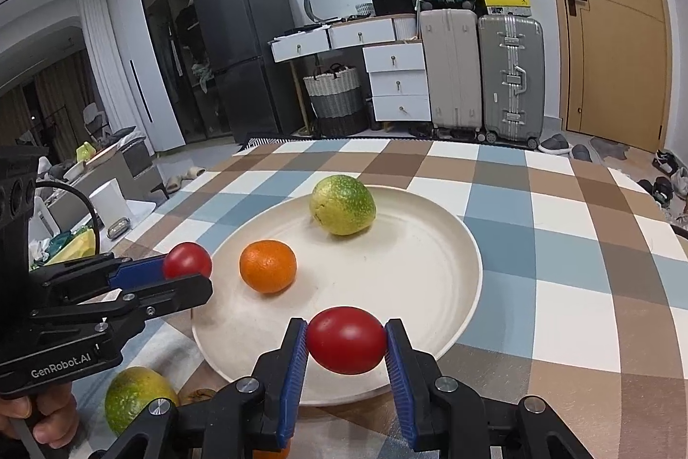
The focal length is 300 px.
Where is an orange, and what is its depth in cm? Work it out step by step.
Location: (267, 266)
Opposite edges: (268, 239), (268, 295)
Span in pixels = 295 - 239 = 56 px
Physical span: about 3.9 cm
Distance = focal length * physical span / span in pixels = 300 * 3.9 / 56 = 20.9 cm
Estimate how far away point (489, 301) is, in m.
0.178
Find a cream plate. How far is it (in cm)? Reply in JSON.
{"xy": [428, 260], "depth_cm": 20.9}
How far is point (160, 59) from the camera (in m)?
1.962
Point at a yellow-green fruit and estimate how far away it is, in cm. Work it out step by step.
Location: (341, 204)
Opposite edges: (318, 181), (365, 228)
Span in pixels = sqrt((365 - 318)^2 + (228 - 181)^2) = 66 px
Physical span: about 5.3 cm
Distance = focal length * physical span / span in pixels = 300 * 5.3 / 66 = 24.1 cm
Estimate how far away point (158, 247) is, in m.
0.316
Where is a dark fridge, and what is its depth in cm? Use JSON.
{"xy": [238, 55], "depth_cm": 166.2}
